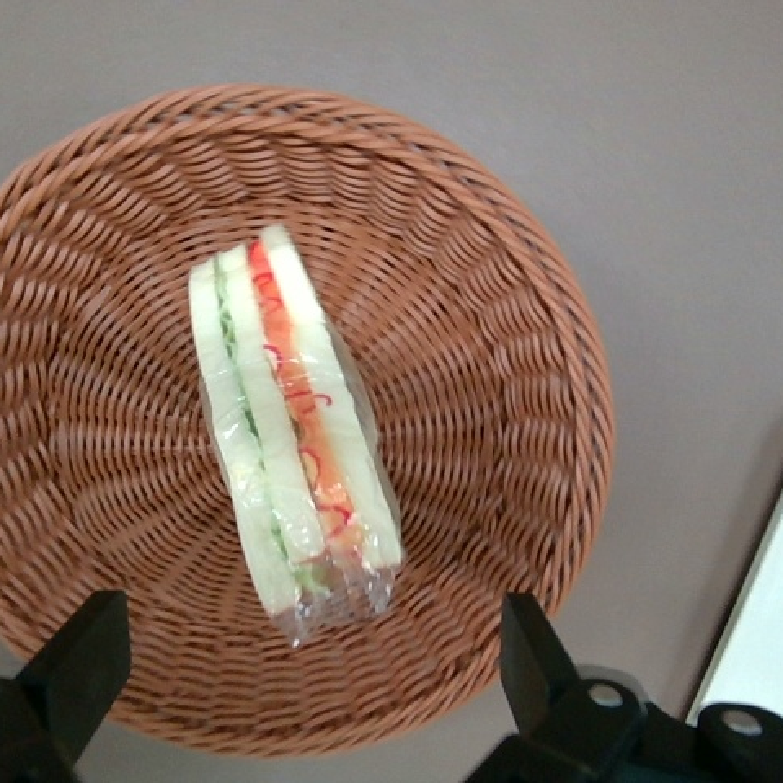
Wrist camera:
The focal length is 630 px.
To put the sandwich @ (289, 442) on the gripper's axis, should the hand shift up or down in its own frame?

Move up.

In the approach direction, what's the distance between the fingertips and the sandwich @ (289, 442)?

5.7 centimeters in the pointing direction.

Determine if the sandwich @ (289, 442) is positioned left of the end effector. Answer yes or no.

Yes.

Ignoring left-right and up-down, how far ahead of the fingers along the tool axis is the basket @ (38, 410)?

14.3 centimeters ahead.

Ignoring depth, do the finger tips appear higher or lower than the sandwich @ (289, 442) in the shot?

In the shot, the finger tips appear lower than the sandwich @ (289, 442).

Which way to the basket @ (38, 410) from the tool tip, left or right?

Pretty sure it's left.

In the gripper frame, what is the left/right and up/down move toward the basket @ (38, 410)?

It's 14.3 centimeters left and 2.4 centimeters up.

